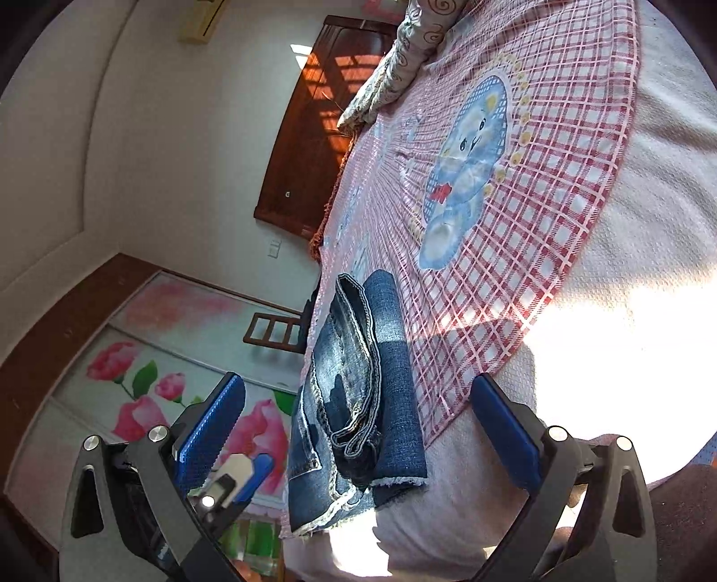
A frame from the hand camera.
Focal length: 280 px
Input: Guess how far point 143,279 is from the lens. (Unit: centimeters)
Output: The depth is 202.2 centimeters.
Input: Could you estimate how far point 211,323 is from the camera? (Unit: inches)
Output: Depth: 80.5 inches.
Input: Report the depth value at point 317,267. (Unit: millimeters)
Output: The camera is 2336 millimeters from point 317,267.
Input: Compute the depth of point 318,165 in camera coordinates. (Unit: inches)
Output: Close to 71.5 inches.
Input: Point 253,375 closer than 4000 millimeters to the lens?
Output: yep
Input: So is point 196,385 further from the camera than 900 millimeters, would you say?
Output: yep
